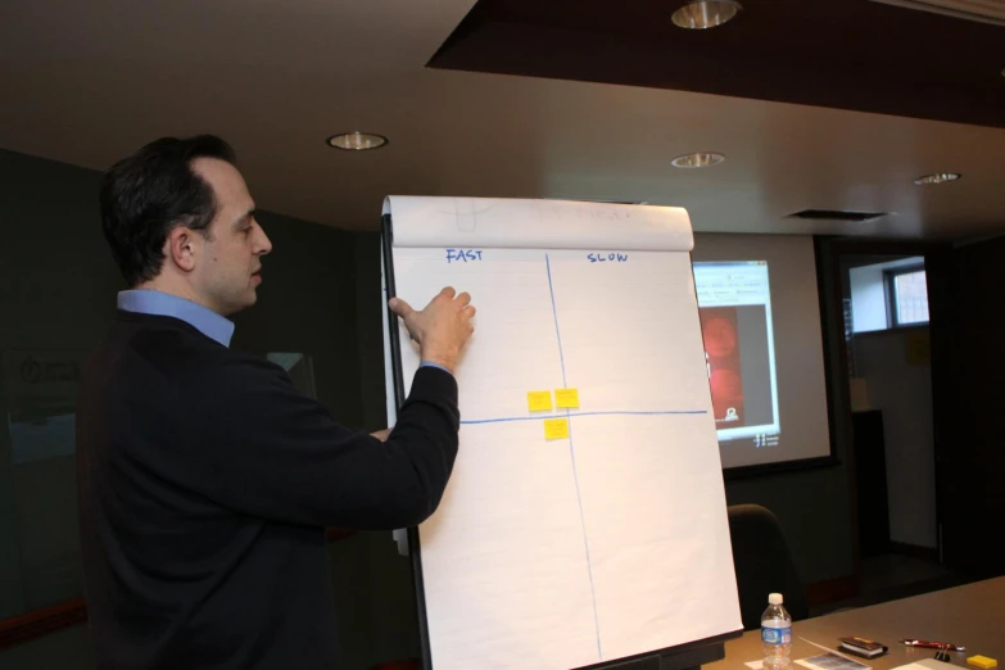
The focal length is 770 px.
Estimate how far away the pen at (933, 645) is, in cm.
176.9
